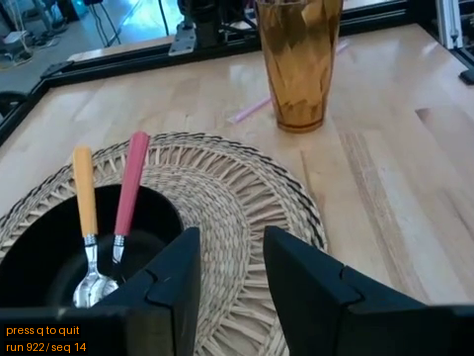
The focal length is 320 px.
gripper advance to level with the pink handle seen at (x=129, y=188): 6.7 inches
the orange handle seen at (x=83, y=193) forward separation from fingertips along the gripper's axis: 6.9 inches
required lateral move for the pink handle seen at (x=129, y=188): left
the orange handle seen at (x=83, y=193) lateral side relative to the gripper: left
